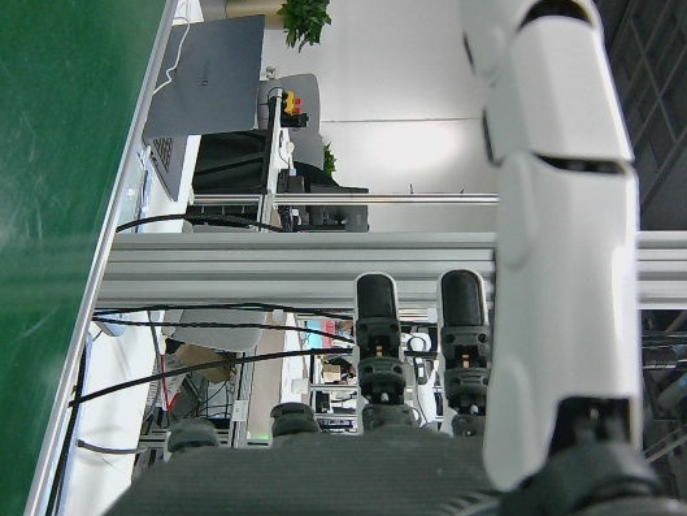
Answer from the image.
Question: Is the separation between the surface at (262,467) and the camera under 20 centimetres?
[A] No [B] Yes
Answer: B

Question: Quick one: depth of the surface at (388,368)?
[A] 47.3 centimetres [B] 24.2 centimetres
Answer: B

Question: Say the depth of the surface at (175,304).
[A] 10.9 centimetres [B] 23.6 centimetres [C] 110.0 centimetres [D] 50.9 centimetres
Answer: D

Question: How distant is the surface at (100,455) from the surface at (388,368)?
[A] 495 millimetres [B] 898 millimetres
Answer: B

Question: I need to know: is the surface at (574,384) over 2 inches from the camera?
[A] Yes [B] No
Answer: A

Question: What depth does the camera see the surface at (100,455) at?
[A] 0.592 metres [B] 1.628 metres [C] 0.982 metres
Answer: C

